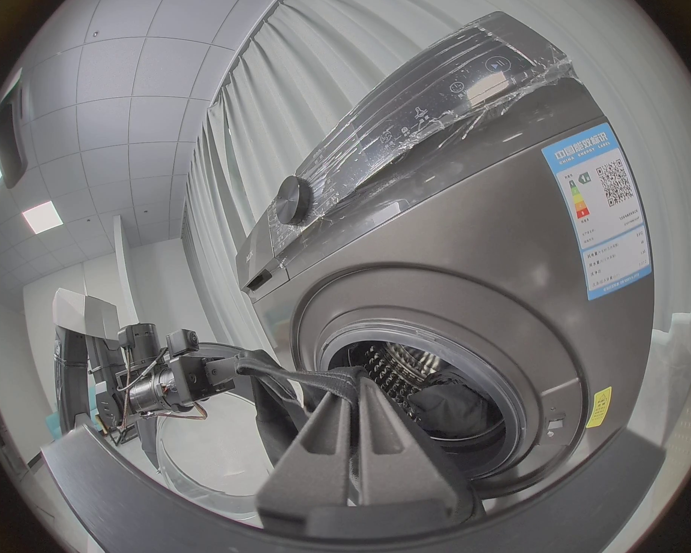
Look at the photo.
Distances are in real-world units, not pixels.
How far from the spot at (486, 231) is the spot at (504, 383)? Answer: Roughly 14.1 centimeters
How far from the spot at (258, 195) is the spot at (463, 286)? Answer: Roughly 131.6 centimeters
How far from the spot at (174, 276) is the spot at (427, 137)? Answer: Roughly 452.1 centimeters
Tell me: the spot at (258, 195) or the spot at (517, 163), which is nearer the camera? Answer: The spot at (517, 163)
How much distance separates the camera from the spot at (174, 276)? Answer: Roughly 307.6 centimeters
